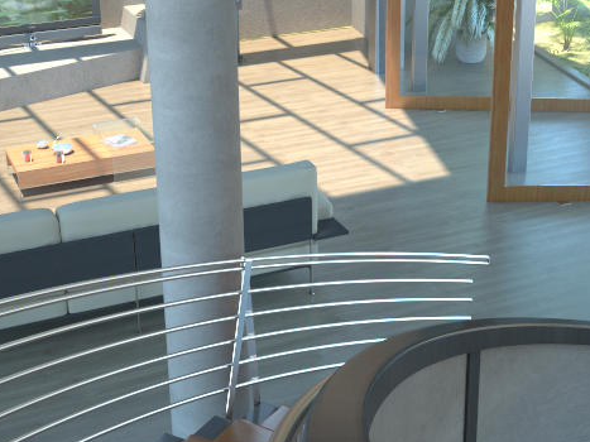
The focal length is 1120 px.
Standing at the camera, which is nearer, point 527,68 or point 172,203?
point 172,203

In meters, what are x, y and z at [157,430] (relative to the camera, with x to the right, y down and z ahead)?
(-0.78, 1.18, 6.48)

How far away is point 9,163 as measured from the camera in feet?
32.6

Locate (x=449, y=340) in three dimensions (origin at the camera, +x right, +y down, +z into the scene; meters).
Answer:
(0.47, 0.36, 3.47)

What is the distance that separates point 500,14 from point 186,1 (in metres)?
4.65

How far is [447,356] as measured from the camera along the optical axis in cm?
348

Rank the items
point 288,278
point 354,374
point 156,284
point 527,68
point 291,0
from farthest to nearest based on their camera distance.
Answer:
point 291,0 > point 527,68 > point 288,278 > point 156,284 > point 354,374

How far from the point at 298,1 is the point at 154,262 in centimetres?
745

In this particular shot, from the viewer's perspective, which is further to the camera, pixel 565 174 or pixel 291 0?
pixel 291 0

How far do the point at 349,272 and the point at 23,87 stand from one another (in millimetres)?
5045

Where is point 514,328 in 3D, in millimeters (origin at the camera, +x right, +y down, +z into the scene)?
(806, 394, 4138)

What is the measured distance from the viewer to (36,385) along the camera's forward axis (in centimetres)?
692

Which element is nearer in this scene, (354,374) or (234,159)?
(354,374)

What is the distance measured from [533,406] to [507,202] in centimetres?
480

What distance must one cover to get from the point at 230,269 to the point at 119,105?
281 inches

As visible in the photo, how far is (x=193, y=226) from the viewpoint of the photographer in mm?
4925

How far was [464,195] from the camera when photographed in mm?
9421

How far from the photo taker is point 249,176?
7468 millimetres

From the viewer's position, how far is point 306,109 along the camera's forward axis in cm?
1150

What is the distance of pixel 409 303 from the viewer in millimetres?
7748

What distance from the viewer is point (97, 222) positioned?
7.08m

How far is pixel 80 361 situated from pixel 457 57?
562 centimetres

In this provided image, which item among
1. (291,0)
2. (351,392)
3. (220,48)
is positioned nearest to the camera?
(351,392)
